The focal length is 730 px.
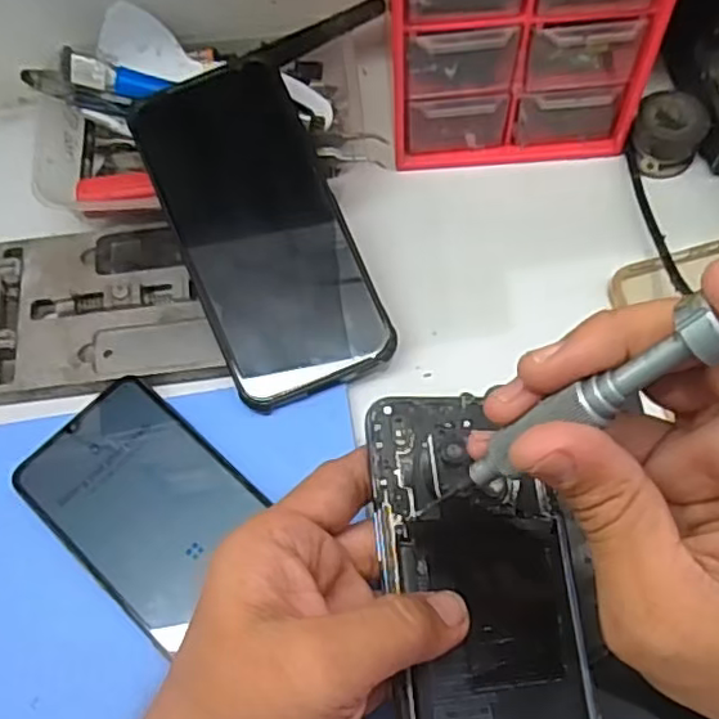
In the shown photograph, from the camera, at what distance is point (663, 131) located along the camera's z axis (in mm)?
398

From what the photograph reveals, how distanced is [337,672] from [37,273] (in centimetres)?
28.2

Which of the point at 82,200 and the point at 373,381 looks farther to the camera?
the point at 82,200

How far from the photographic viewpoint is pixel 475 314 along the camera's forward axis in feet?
1.241

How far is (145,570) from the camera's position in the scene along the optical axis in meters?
0.301

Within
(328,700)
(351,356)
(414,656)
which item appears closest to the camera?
(328,700)

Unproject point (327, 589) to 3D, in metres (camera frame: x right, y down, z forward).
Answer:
(-0.011, 0.078, 0.237)

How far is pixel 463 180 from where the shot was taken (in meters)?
0.418

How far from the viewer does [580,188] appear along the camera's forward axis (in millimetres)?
411

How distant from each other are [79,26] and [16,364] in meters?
0.193

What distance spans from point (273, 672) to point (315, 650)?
1.3 centimetres

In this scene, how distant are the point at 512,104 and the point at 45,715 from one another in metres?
0.363

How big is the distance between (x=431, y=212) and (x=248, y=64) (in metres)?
0.115

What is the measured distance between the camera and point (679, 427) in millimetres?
214

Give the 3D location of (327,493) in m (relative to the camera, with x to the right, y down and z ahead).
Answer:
(-0.011, 0.047, 0.247)

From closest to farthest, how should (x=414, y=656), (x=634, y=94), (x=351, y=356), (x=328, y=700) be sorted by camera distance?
(x=328, y=700)
(x=414, y=656)
(x=351, y=356)
(x=634, y=94)

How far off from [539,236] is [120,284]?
218mm

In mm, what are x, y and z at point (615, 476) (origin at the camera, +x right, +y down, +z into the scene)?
(67, 31, 189)

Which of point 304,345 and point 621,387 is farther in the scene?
point 304,345

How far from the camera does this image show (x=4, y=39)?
433 millimetres

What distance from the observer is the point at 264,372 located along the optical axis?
34.3 cm

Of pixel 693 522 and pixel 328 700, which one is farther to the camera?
pixel 693 522

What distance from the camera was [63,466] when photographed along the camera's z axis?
0.325 meters
